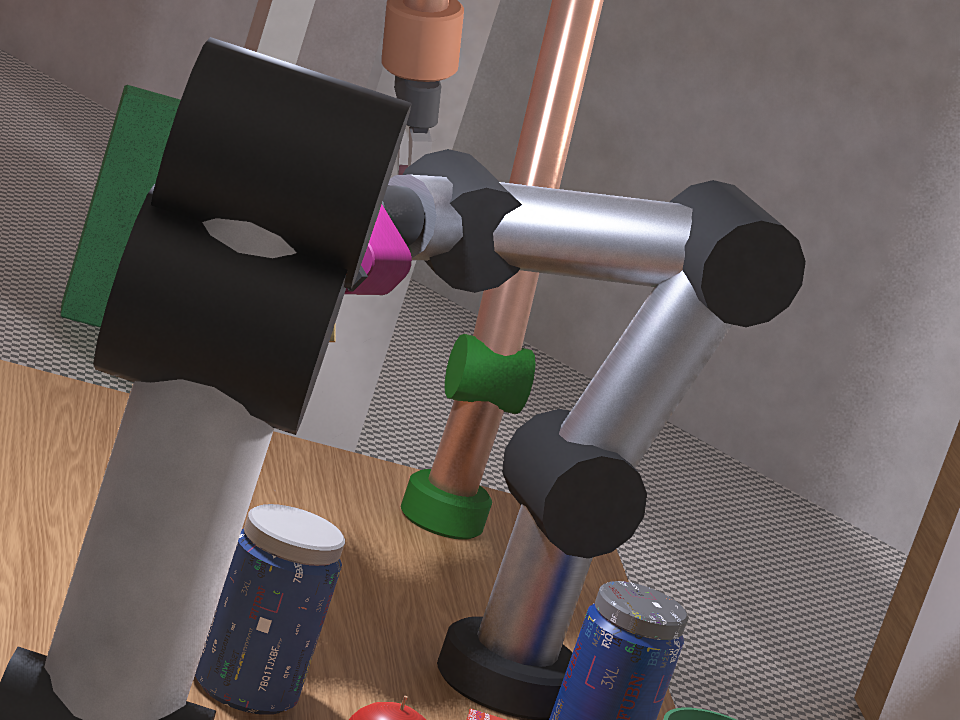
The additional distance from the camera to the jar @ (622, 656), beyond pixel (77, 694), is 57 centimeters.
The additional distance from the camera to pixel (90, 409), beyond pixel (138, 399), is 101 centimeters.
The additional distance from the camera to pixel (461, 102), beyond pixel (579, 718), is 218 centimeters.
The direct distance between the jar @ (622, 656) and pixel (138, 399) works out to 67 centimeters.
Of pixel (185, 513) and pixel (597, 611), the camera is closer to pixel (185, 513).
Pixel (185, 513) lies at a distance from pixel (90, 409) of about 103 centimeters.
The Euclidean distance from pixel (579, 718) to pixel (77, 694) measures 67 centimeters.
